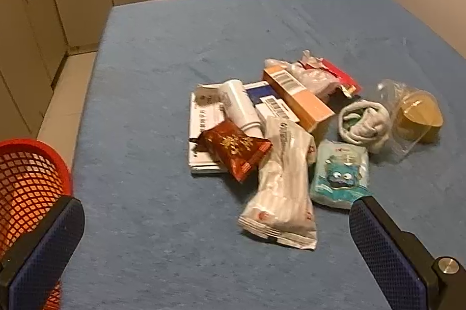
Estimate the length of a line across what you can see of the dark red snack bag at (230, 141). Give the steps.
True size ~ 6.0 cm
Endpoints: (212, 127), (259, 166)
Size in pixels = sqrt((259 - 212)**2 + (166 - 127)**2) = 61 px
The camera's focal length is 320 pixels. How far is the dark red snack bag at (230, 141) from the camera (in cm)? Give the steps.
Distance = focal length * true size / size in pixels = 320 * 6.0 / 61 = 31.5 cm
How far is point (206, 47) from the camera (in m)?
0.511
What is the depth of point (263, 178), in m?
0.289
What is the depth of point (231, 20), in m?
0.586
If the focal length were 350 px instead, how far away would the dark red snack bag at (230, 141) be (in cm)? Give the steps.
Distance = focal length * true size / size in pixels = 350 * 6.0 / 61 = 34.4 cm
